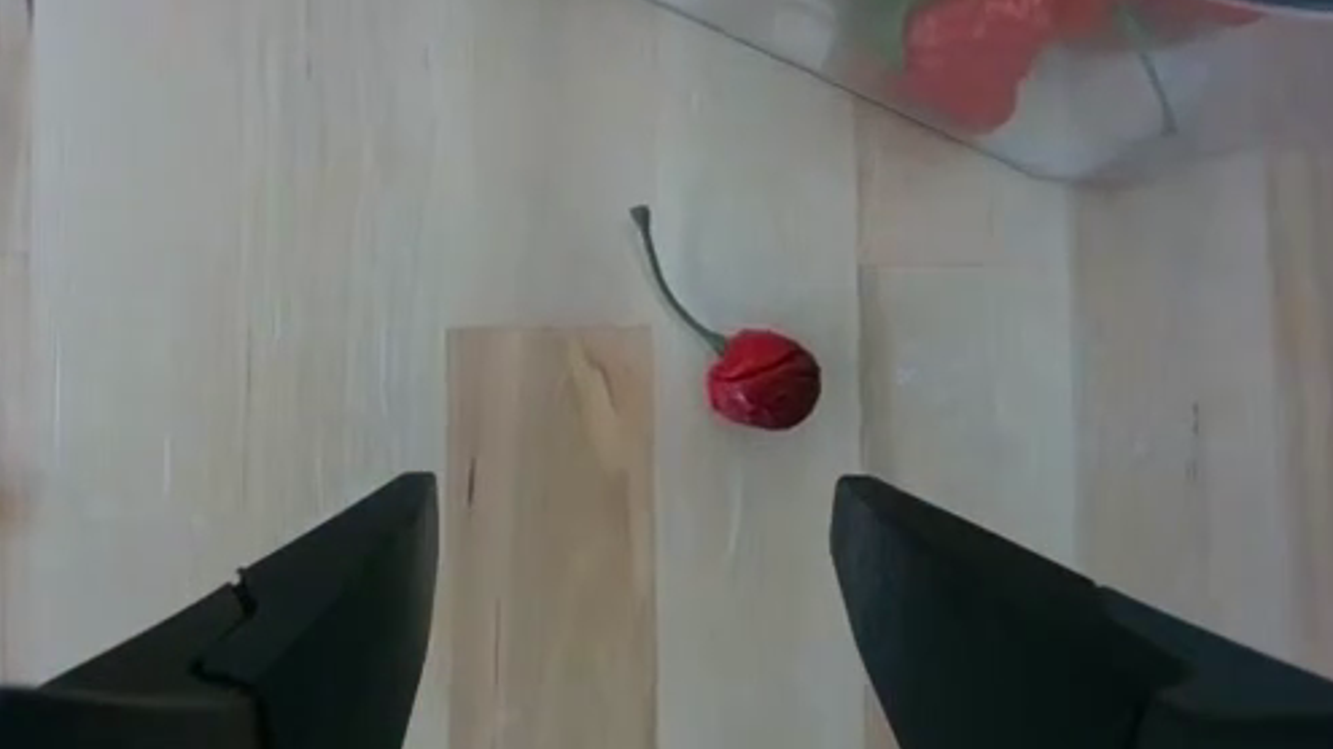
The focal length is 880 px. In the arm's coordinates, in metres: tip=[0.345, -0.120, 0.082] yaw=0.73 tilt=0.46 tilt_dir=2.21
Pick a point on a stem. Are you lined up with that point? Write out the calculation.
Stem: pixel (661, 281)
Where the gripper would land: (592, 487)
Gap right in the picture ≈ 0.014 m
Gap up in the picture ≈ 0.043 m
Picture right, in the arm's axes = (cos(yaw), sin(yaw)) = (cos(0.73), sin(0.73)) = (0.745, 0.667)
Picture up, in the arm's axes = (-sin(yaw), cos(yaw)) = (-0.667, 0.745)
Move = gap right × picture right + gap up × picture up = 0.014 × (0.745, 0.667) + 0.043 × (-0.667, 0.745) = (-0.018, 0.041) m
Target = tip + move = (0.345, -0.120) + (-0.018, 0.041) = (0.327, -0.079) m
Length of the move = √((-0.018)² + 0.041²) = 0.045 m
Lined up (within 0.02 m)? 0.045 ≥ 0.02, so no
